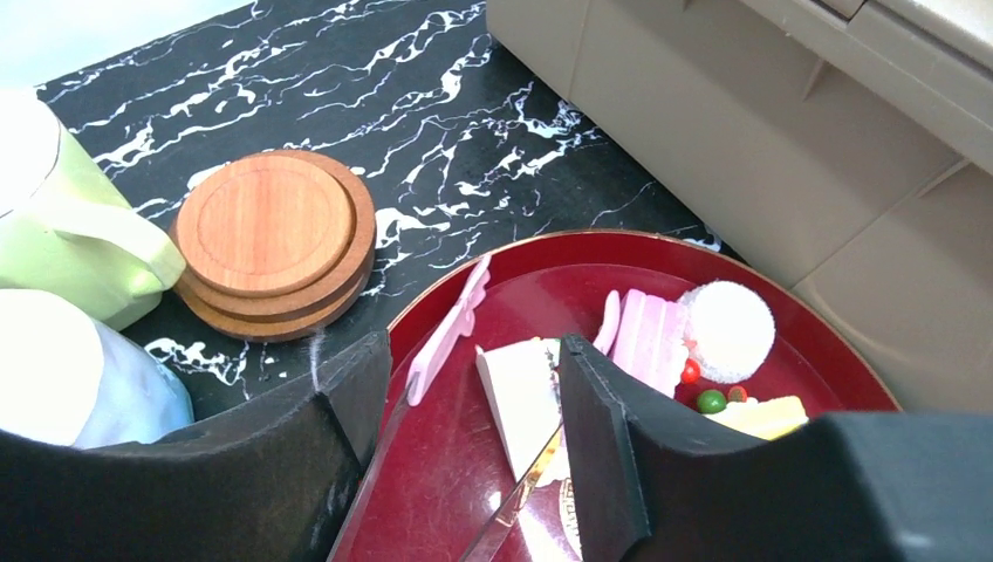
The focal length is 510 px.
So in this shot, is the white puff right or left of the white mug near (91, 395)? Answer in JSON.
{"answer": "right"}
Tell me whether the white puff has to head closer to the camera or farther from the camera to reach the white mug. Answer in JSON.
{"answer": "closer"}
